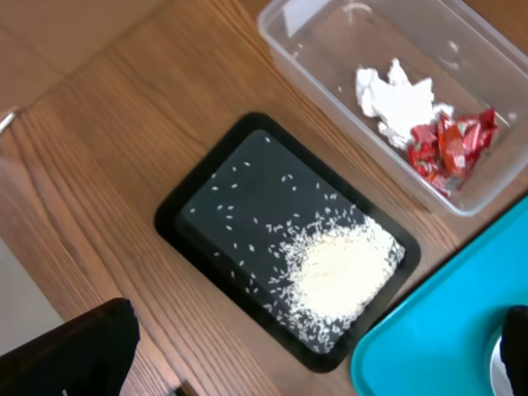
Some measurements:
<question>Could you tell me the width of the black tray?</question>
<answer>Around 196 millimeters.</answer>
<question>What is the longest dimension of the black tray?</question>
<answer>Around 291 millimeters.</answer>
